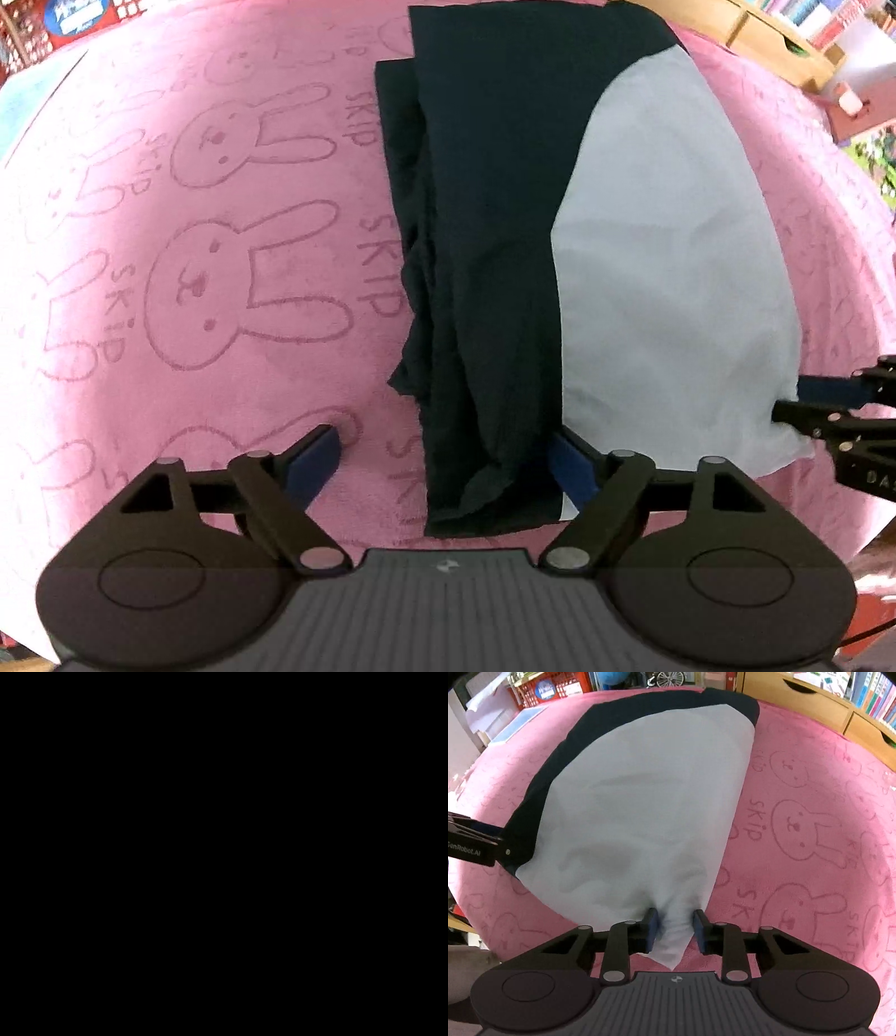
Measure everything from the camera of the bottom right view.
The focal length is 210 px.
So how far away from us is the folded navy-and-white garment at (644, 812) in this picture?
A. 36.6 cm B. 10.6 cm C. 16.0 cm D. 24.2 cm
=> C. 16.0 cm
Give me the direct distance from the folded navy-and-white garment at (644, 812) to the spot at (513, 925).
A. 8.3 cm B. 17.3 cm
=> B. 17.3 cm
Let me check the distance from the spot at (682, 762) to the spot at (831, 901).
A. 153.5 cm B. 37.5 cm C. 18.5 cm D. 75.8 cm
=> C. 18.5 cm
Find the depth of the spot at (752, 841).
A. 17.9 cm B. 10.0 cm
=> A. 17.9 cm
